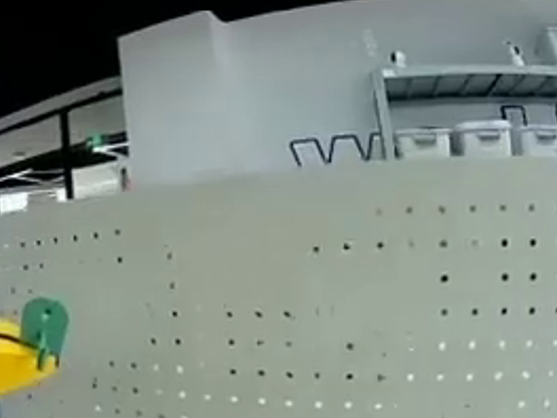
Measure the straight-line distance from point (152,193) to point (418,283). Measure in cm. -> Approximately 23.7 cm.
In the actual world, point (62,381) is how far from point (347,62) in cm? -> Approximately 281.0 cm.
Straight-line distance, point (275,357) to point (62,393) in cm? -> Approximately 24.8 cm.
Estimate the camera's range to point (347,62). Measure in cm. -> Approximately 286.7 cm.
